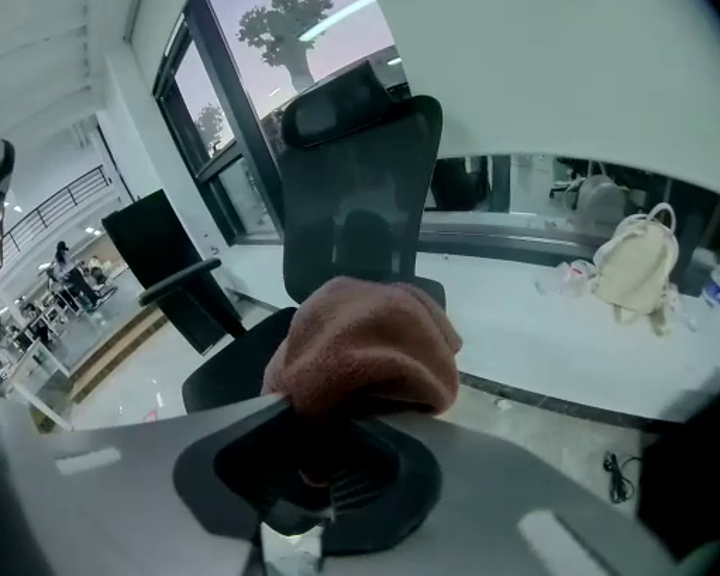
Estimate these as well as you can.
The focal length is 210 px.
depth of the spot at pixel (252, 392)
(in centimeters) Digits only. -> 43.0
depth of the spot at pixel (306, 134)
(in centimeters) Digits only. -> 53.8
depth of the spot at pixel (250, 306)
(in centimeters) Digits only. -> 159.4
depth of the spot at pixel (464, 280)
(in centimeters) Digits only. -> 66.7
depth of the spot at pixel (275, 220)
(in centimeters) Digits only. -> 114.5
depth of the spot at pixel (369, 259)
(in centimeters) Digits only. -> 52.7
